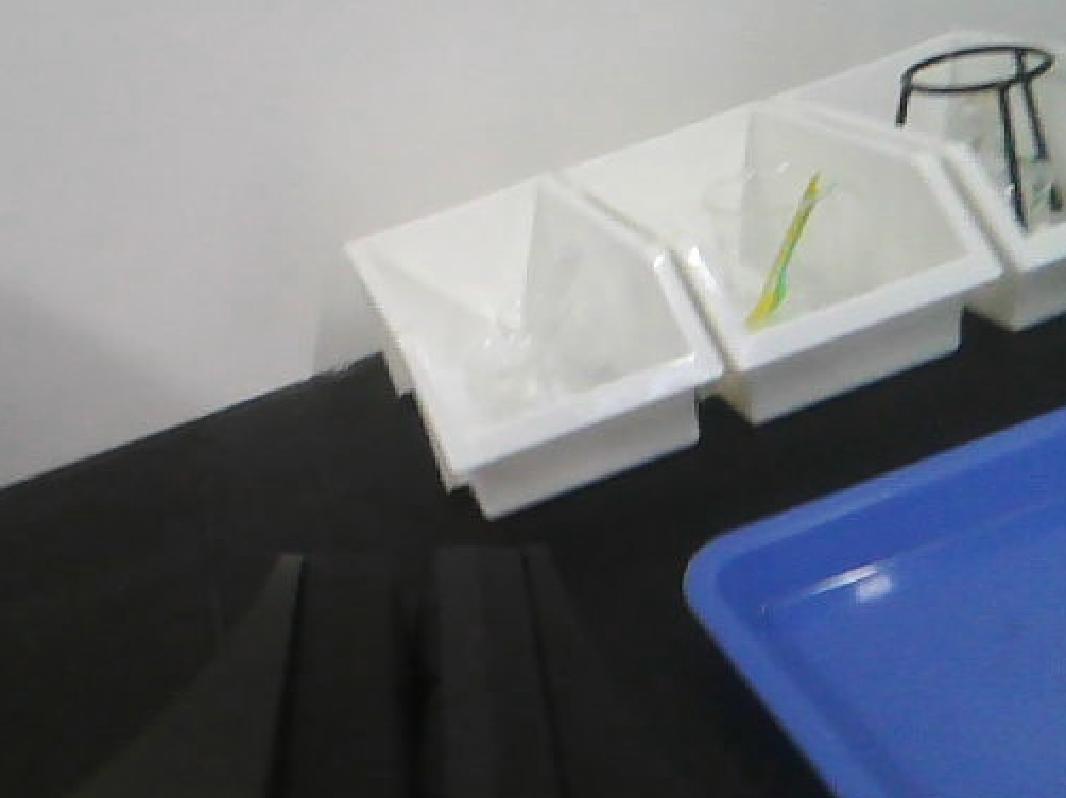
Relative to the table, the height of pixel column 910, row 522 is 1.7 cm.
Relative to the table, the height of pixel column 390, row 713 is 29.0 cm.
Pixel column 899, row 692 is 0.0 cm above the table.
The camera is 35.6 cm above the table.
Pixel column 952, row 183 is 9.4 cm above the table.
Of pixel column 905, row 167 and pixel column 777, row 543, pixel column 905, row 167 is higher.
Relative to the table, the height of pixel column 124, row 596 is 0.0 cm.
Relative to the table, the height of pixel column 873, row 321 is 5.6 cm.
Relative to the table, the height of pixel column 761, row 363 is 5.5 cm.
